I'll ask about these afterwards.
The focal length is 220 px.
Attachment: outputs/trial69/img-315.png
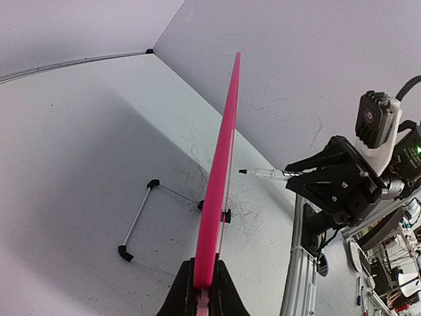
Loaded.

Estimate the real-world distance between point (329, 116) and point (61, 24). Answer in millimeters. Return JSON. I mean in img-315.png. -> {"result_mm": 779}
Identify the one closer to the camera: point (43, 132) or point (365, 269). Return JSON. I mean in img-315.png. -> {"result": "point (43, 132)"}
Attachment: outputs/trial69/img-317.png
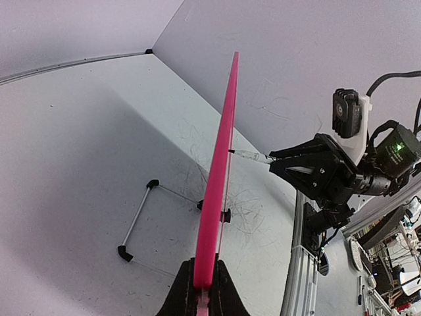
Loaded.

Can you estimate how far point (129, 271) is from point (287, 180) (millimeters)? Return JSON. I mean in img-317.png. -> {"result_mm": 242}
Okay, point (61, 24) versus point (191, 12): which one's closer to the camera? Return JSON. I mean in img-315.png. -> {"result": "point (61, 24)"}
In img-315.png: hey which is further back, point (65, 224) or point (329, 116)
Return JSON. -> {"result": "point (329, 116)"}
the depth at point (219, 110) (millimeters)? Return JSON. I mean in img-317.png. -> {"result_mm": 755}
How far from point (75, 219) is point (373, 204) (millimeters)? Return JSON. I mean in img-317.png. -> {"result_mm": 939}
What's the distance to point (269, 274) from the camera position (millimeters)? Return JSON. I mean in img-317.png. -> {"result_mm": 413}
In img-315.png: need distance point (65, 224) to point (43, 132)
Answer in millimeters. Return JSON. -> {"result_mm": 162}
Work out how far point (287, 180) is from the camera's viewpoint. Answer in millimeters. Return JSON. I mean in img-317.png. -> {"result_mm": 266}
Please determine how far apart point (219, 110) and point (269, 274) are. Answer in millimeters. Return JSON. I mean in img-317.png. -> {"result_mm": 535}
